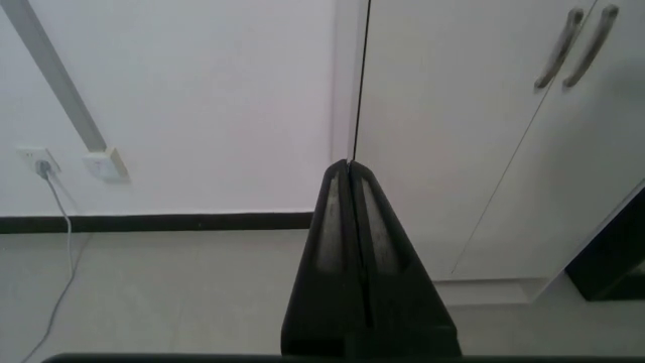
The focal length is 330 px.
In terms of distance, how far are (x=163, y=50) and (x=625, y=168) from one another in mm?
748

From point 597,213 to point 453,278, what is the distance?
0.27 m

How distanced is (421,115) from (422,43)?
85 millimetres

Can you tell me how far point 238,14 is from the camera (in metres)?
0.53

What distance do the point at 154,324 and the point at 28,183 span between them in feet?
1.40

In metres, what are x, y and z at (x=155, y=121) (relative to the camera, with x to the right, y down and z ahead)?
(-0.323, -0.127, 0.646)

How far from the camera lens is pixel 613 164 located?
0.46 metres

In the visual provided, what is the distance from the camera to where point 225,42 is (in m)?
0.56

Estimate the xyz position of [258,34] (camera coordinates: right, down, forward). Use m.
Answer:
(-0.102, -0.256, 0.554)

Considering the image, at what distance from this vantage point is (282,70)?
593 millimetres

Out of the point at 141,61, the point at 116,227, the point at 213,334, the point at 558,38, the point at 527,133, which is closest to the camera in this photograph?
the point at 558,38

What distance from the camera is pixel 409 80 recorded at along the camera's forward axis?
1.169 feet

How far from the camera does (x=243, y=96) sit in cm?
62.1

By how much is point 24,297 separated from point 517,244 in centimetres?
103.0

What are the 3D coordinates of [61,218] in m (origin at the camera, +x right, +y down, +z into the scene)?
(-0.632, 0.081, 0.799)

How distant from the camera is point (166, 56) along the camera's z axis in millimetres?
569

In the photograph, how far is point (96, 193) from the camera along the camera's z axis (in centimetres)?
75.8

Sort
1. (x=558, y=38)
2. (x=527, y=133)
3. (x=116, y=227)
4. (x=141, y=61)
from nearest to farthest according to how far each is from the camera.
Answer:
(x=558, y=38), (x=527, y=133), (x=141, y=61), (x=116, y=227)

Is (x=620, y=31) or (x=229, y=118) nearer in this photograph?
(x=620, y=31)

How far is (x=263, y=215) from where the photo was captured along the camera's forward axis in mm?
825

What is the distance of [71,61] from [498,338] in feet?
3.29

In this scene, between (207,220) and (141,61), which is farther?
(207,220)

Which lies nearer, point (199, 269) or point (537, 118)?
point (537, 118)
